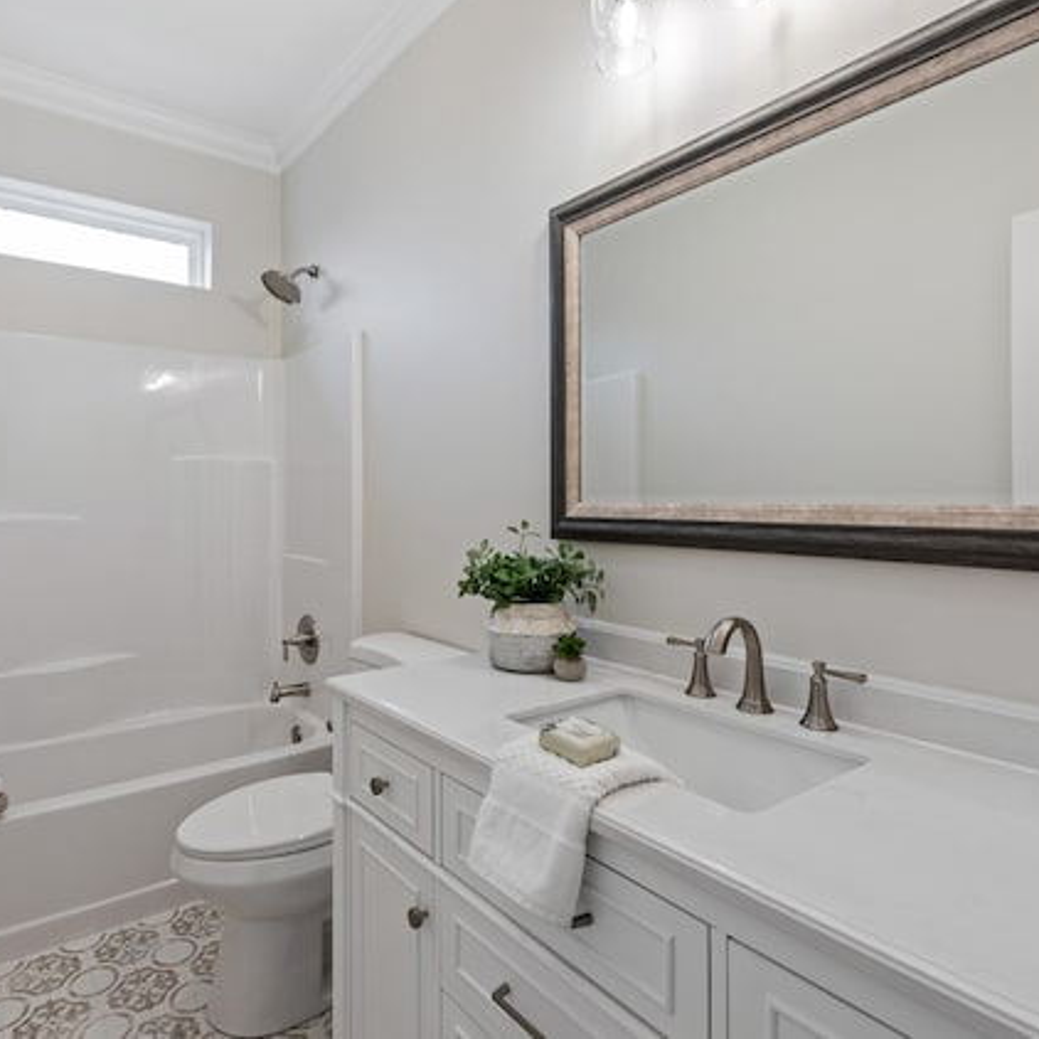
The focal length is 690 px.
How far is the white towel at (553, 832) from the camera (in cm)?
84.0
